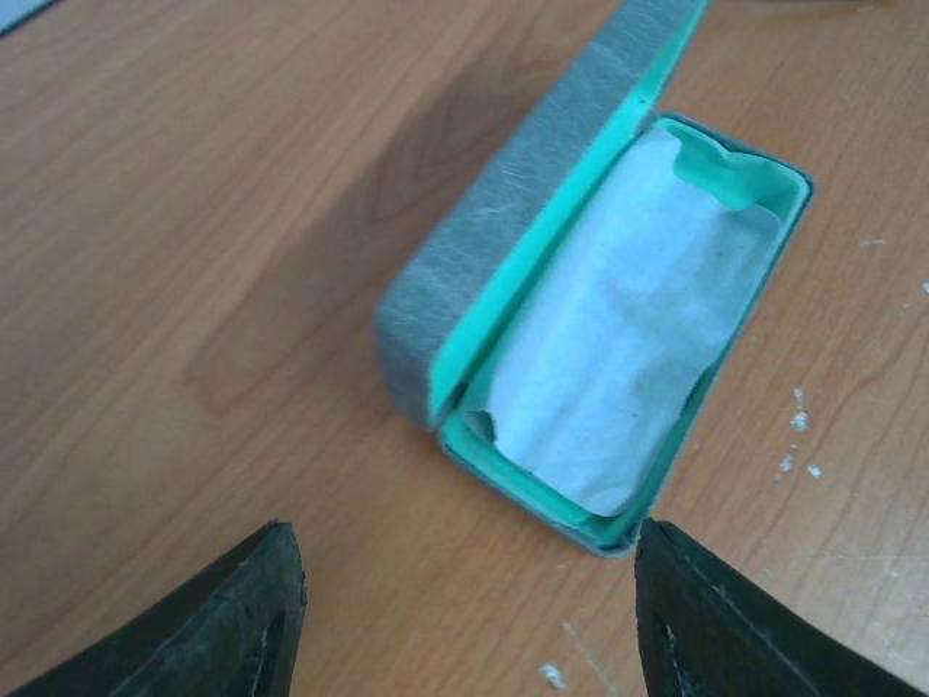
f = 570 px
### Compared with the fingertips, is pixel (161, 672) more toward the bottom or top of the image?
Bottom

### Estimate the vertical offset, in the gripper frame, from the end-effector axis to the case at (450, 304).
Up 0.032 metres

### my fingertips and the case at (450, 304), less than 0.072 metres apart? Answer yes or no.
Yes

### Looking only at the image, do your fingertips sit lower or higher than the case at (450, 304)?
Lower

